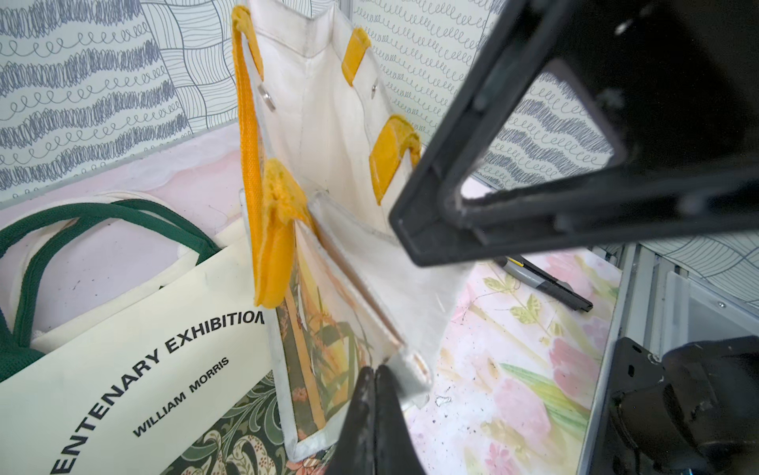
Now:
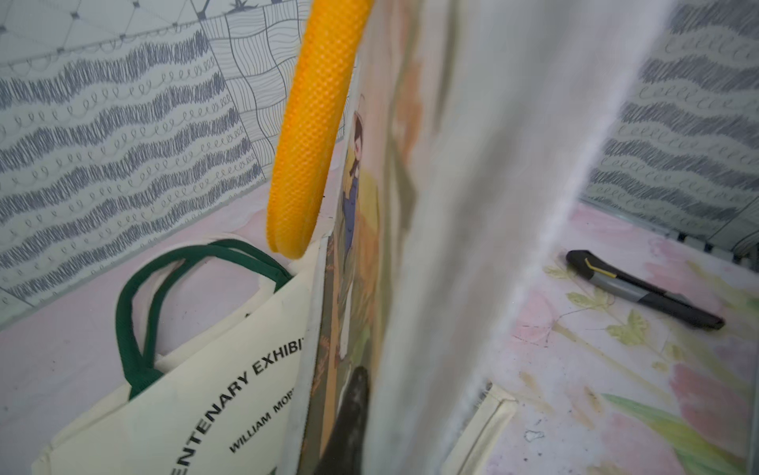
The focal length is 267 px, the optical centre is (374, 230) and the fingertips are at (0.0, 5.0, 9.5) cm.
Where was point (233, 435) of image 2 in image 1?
[138, 418]
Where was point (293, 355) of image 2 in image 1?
[215, 332]
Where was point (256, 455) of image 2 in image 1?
[165, 437]
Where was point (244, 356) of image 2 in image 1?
[155, 333]
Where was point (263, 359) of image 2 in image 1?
[178, 336]
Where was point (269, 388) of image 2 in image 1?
[185, 367]
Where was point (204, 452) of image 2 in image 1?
[99, 438]
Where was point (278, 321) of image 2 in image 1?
[200, 295]
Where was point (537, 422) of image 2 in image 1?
[447, 389]
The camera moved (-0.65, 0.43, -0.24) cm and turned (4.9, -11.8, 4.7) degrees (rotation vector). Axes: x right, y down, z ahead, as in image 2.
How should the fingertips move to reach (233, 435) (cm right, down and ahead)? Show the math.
Match in image 1: (138, 418)
Lens distortion: small
Without the rotation = (138, 418) rotated by (-4.9, 11.8, -4.7) degrees = (226, 440)
Parallax in x = 226 − 233 = -7 px, too small to triangulate
Depth ≈ 25.7 cm
Right of the camera ≈ -13.6 cm
Down from the camera ≈ 18.5 cm
Offset = (right, down, depth) − fingertips = (-13.6, 18.5, 25.7) − (0.0, 5.0, 9.5) = (-13.6, 13.5, 16.2) cm
Between the fingers? no
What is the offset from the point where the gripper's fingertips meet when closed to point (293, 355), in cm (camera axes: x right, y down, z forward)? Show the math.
Match in image 1: (215, 332)
Lens distortion: small
Without the rotation = (215, 332) rotated by (-4.9, 11.8, -4.7) degrees = (287, 358)
Parallax in x = 287 − 293 = -6 px, too small to triangulate
Depth ≈ 30.4 cm
Right of the camera ≈ -9.3 cm
Down from the camera ≈ 13.3 cm
Offset = (right, down, depth) − fingertips = (-9.3, 13.3, 30.4) − (0.0, 5.0, 9.5) = (-9.3, 8.3, 20.9) cm
Between the fingers? no
